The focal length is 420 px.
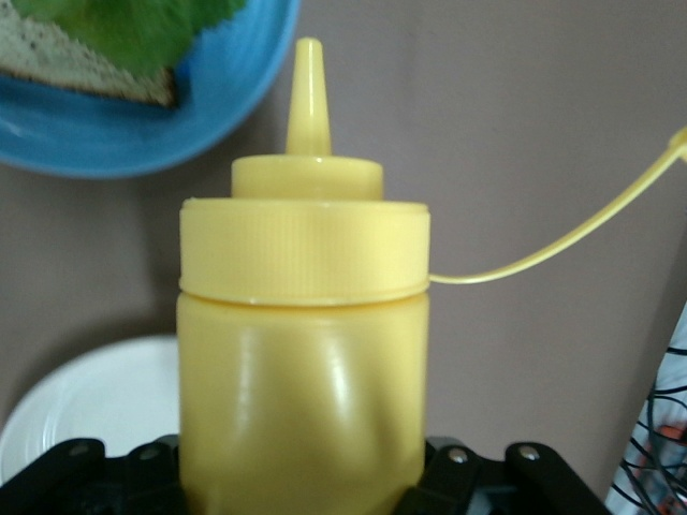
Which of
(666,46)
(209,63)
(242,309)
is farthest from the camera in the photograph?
(666,46)

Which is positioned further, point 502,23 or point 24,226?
point 502,23

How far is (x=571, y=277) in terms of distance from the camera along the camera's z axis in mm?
352

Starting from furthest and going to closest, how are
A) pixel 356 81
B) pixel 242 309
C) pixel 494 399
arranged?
pixel 494 399 > pixel 356 81 > pixel 242 309

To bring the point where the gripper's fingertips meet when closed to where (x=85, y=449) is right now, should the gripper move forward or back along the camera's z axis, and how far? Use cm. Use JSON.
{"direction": "back", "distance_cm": 6.3}

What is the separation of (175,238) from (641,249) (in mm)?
381

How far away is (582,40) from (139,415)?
15.49 inches

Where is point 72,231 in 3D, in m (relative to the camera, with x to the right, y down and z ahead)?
(-0.157, -0.016, 0.236)

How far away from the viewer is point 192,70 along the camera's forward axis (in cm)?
21.7

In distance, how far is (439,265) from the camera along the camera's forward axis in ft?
1.023

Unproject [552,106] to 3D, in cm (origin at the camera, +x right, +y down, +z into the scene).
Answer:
(14.4, -10.7, 28.8)

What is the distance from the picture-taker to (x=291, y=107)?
9.8cm

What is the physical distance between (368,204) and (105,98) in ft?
0.664

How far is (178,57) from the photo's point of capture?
0.631 feet

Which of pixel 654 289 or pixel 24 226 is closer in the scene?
pixel 24 226

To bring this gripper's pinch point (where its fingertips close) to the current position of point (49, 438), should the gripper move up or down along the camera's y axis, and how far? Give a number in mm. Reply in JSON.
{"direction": "down", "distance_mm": 57}

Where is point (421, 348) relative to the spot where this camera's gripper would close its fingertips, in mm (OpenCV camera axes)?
(28, -40, -70)

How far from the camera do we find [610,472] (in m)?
0.481

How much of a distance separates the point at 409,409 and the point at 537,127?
0.269m

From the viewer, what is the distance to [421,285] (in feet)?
0.293

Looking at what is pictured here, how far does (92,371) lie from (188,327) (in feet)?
0.726

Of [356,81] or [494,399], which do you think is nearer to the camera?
[356,81]

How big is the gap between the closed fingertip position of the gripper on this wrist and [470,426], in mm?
275

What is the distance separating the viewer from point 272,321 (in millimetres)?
72

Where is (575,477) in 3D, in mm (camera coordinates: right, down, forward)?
(52, 50, 94)

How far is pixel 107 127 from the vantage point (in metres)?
0.215

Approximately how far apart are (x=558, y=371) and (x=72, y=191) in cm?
41.7
